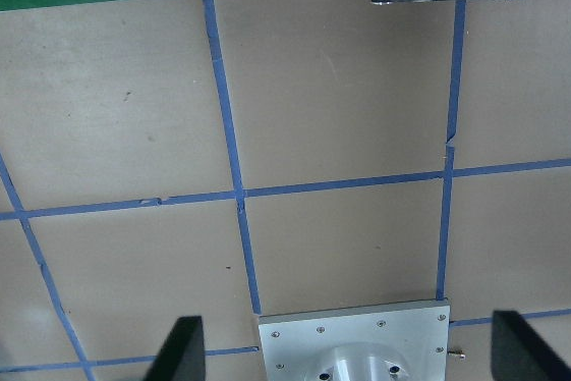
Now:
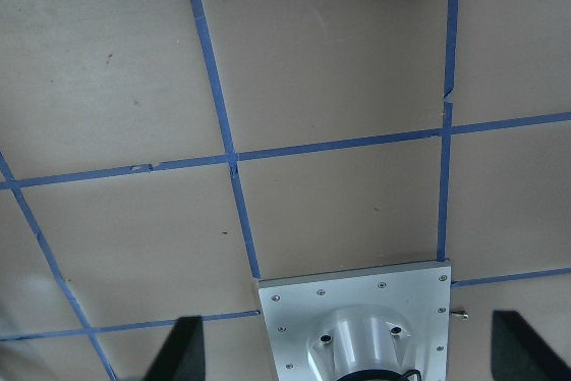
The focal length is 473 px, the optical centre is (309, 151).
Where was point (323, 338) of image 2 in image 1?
[321, 376]
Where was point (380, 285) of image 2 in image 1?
[379, 324]
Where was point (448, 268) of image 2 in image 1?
[447, 307]
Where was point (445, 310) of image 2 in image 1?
[442, 349]
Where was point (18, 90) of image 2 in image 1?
[36, 123]
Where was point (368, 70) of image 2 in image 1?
[375, 114]
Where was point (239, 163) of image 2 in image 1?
[247, 199]
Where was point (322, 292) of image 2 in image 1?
[321, 330]
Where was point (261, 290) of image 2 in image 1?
[261, 326]
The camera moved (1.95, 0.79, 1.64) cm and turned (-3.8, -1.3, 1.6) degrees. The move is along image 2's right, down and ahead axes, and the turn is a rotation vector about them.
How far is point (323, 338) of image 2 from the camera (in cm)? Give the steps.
In image 1: (321, 376)
Lens distortion: small
Without the rotation = (321, 376) rotated by (3.8, 1.3, -1.6) degrees = (337, 338)
Shift in x = 337 - 323 = 14 px
Pixels from centre = 337 - 309 = 28 px
Depth = (focal length * move right - pixels from centre * move ahead) / shift = (473 * 1.95 - 28 * 1.64) / 14 = (922.35 - 45.92) / 14 = 876.43 / 14 = 62.6 cm
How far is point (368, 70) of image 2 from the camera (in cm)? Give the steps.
In image 1: (375, 114)
Lens distortion: small
Without the rotation = (375, 114) rotated by (3.8, 1.3, -1.6) degrees = (385, 80)
Shift in x = 385 - 368 = 17 px
Pixels from centre = 385 - 309 = 76 px
Depth = (focal length * move right - pixels from centre * move ahead) / shift = (473 * 1.95 - 76 * 1.64) / 17 = (922.35 - 124.64) / 17 = 797.71 / 17 = 46.9 cm
